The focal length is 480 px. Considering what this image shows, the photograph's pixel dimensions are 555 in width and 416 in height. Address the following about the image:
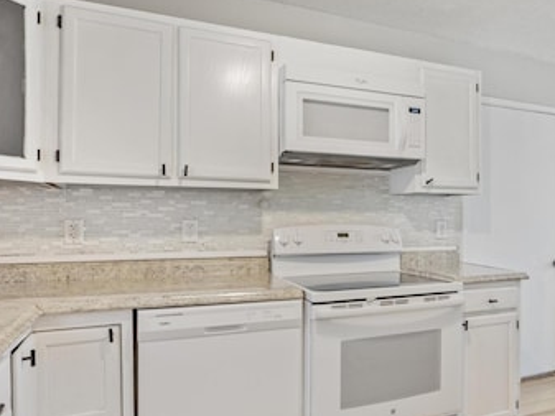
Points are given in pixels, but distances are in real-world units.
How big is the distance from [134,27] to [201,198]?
0.87 meters

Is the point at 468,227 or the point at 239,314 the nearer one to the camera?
the point at 239,314

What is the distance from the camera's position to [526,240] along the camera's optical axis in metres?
3.39

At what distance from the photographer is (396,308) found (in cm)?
216

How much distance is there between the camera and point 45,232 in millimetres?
2412

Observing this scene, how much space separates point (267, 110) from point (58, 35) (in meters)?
0.93

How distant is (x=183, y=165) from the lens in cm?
232

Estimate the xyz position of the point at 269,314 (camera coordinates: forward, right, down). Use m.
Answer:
(2.07, -0.02, 0.46)

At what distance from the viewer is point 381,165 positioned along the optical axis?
273 centimetres

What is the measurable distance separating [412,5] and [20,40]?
1970mm

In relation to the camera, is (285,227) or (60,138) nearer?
(60,138)

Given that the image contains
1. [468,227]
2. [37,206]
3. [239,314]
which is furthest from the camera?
[468,227]

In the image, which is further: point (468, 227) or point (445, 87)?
point (468, 227)

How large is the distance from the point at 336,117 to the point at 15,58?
1.37 metres

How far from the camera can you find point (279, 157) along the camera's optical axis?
2.49 m

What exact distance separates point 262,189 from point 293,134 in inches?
14.1

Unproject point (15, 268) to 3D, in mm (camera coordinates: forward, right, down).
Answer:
(2349, -1145, 274)

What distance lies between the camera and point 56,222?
2.43 metres

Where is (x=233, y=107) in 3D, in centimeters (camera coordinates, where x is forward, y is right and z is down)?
(238, -20, -49)

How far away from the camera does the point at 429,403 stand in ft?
7.38

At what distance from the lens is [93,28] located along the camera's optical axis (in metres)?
2.21

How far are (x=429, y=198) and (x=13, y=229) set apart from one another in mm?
2286

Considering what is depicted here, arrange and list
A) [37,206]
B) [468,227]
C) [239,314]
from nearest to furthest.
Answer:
1. [239,314]
2. [37,206]
3. [468,227]
